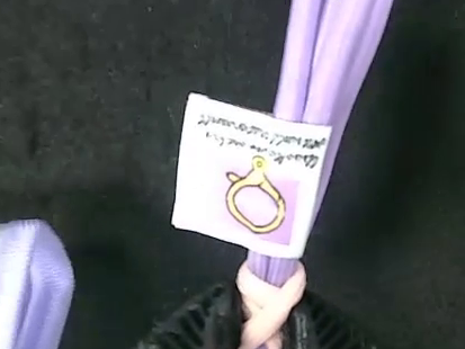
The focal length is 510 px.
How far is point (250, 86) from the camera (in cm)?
16.0
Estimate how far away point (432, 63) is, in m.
0.156
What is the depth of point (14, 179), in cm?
17.0
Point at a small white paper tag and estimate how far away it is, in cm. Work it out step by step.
Location: (249, 164)
Opposite edges: (178, 161), (315, 195)
Apparent size = √((315 − 178)² + (195 − 161)²) = 141 px
Actual size ≈ 3.0 cm
Distance from the camera = focal length × actual size / apparent size = 510 × 3.0 / 141 = 10.9 cm
